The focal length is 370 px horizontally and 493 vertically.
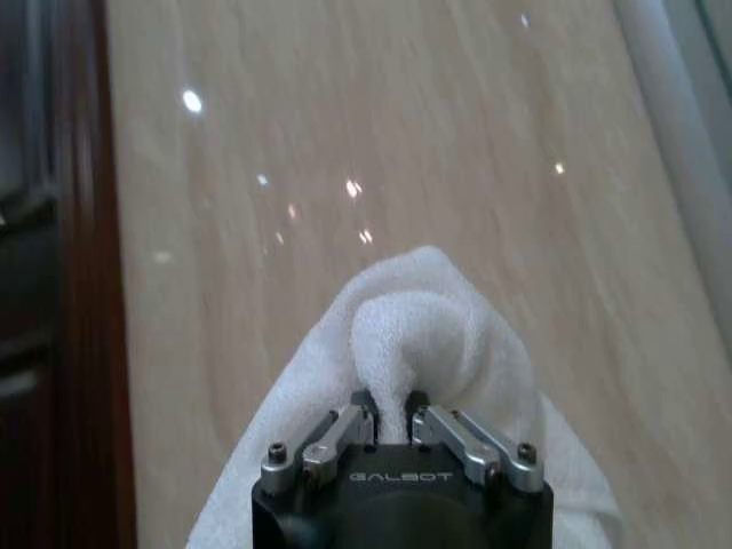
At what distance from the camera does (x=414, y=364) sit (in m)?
0.19

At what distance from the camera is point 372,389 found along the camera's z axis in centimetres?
19.1

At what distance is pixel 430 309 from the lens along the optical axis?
0.677ft

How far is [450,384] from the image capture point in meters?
0.20
